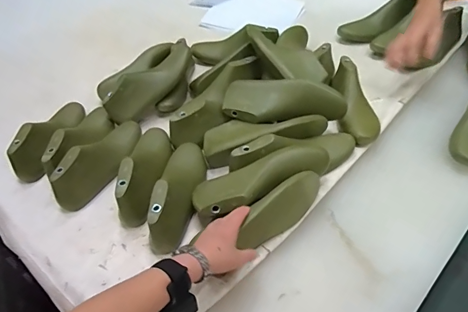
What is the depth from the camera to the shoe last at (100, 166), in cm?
77.0
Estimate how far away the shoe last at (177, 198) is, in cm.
69.0
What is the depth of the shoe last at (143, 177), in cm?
73.4
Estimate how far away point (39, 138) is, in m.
0.785
